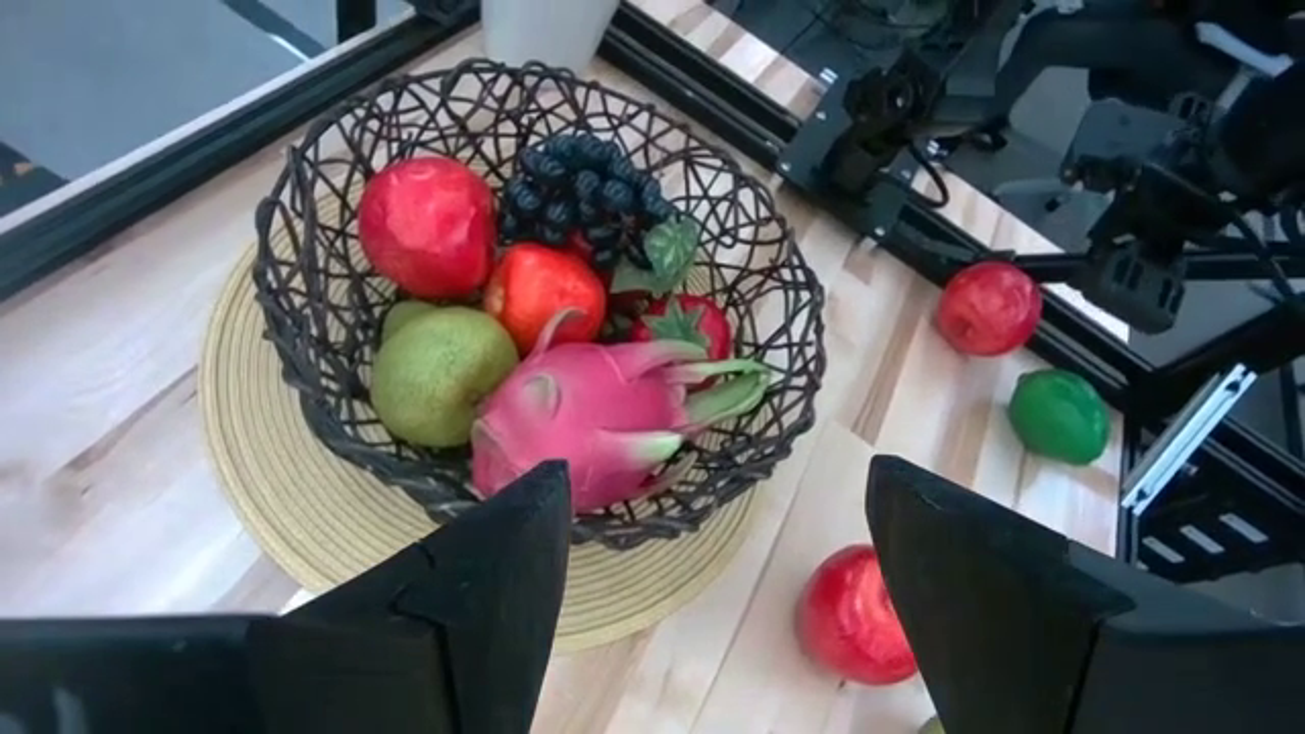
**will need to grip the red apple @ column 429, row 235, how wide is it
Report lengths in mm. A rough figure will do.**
That'd be about 73 mm.

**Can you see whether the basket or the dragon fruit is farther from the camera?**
The basket is more distant.

